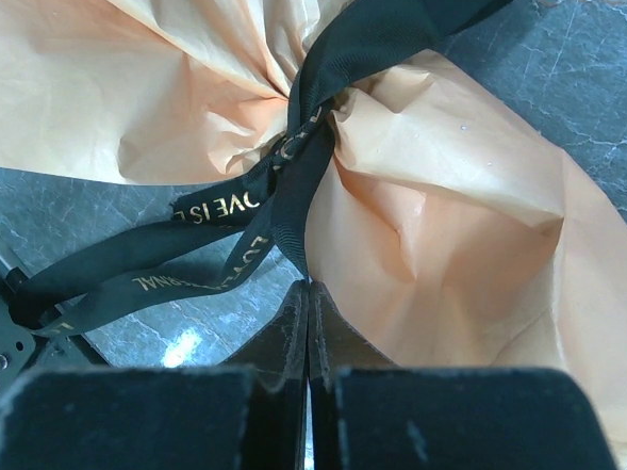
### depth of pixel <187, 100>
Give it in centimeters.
Roughly 16.1 centimeters.

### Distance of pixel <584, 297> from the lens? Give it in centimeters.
Approximately 13.2 centimeters.

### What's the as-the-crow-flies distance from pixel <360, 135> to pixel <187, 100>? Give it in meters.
Best guess: 0.070 meters.

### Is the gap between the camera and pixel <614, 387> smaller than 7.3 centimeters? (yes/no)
No.

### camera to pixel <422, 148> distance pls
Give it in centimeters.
13.9 centimeters or so.

